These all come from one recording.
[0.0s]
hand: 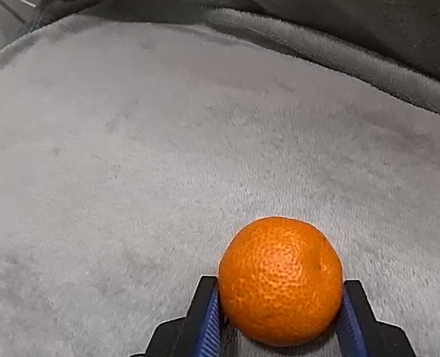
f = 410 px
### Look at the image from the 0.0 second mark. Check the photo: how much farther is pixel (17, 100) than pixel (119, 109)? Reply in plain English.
Measured from the camera, pixel (17, 100) sits behind pixel (119, 109) by 3.2 centimeters.

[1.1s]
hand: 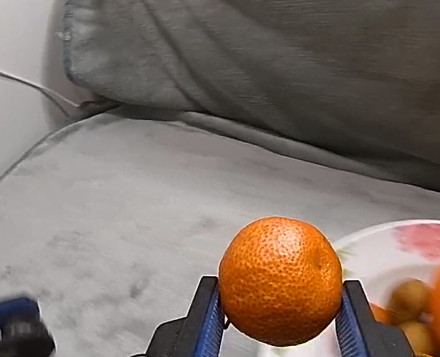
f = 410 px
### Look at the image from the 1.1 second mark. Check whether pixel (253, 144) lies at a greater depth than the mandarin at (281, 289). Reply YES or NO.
YES

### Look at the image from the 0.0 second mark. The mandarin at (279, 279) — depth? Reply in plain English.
Looking through the camera, the mandarin at (279, 279) is about 10.0 centimeters away.

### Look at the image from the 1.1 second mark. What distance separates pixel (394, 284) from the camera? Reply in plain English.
Pixel (394, 284) lies at roughly 22.0 centimeters from the camera.

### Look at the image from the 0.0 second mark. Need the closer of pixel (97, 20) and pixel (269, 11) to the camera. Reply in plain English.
Pixel (97, 20) and pixel (269, 11) differ in depth, and the closer of them is pixel (269, 11).

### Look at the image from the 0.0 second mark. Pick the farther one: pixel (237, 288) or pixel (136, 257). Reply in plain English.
Seen from the camera, of pixel (237, 288) and pixel (136, 257) the further one is pixel (136, 257).

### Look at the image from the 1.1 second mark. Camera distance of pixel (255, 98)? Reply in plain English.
The camera depth at pixel (255, 98) is 35.7 centimeters.

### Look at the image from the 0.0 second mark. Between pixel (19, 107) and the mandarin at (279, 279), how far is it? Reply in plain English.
The vector from the mandarin at (279, 279) to pixel (19, 107) has a length of 20.8 centimeters.

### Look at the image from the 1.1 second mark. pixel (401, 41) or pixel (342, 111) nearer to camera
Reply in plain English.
From the camera's viewpoint, the closer of pixel (401, 41) and pixel (342, 111) is pixel (401, 41).

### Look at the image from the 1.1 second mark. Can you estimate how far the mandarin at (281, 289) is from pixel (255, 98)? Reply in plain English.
Going straight from pixel (255, 98) to the mandarin at (281, 289) covers 27.6 centimeters.

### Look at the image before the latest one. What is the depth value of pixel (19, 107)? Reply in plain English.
The distance from the camera to pixel (19, 107) is 23.3 centimeters.

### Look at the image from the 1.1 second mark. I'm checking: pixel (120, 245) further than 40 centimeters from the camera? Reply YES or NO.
NO

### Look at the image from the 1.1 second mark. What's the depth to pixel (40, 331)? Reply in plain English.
The depth of pixel (40, 331) is 17.3 centimeters.

